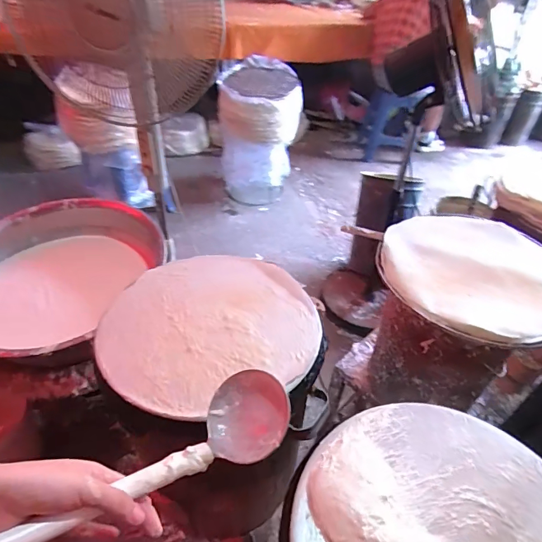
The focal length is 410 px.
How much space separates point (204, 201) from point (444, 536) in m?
2.27

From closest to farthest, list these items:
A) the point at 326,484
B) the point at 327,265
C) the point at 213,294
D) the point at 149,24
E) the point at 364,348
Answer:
the point at 326,484
the point at 213,294
the point at 149,24
the point at 364,348
the point at 327,265

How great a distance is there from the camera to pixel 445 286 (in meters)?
0.81

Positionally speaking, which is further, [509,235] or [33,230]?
[33,230]

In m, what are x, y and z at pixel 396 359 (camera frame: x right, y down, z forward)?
(0.284, 0.202, 0.929)

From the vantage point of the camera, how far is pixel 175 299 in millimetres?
760

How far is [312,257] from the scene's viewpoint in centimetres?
228.1

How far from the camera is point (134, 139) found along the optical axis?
1922mm

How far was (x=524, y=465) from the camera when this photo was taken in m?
0.55

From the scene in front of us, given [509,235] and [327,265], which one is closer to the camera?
[509,235]

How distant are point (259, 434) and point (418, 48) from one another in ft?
4.21

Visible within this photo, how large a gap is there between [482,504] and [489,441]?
101 millimetres

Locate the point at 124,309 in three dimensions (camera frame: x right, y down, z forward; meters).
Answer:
(-0.261, 0.069, 0.733)

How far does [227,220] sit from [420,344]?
1748 mm

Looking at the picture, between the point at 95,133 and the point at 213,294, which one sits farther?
the point at 95,133

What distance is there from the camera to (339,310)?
1853mm

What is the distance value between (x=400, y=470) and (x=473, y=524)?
0.10m

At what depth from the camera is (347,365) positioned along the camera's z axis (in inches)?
44.64

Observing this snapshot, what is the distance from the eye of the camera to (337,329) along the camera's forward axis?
183.1 cm

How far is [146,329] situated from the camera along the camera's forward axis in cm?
69.8

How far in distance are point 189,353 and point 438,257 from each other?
0.57 meters

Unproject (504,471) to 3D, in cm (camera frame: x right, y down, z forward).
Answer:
(31.3, 27.0, 54.2)

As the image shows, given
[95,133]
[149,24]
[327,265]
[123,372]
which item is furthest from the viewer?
[327,265]
